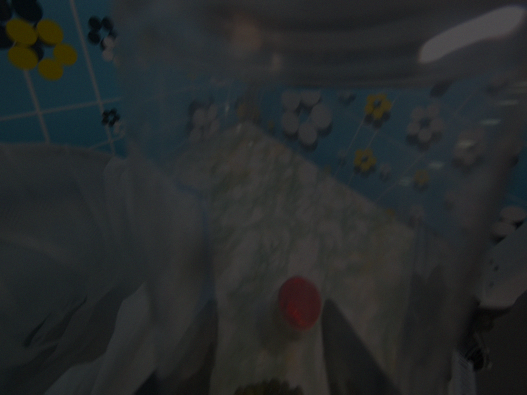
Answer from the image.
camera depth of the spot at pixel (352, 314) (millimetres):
456
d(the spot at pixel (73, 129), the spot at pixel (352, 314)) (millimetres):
673
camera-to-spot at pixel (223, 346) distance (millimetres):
70
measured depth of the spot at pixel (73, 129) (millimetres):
452
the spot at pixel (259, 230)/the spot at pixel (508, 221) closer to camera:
spot at pixel (259, 230)
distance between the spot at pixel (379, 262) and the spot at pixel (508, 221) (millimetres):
414
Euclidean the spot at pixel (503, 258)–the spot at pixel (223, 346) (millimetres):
488
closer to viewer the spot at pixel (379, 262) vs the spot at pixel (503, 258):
spot at pixel (503, 258)
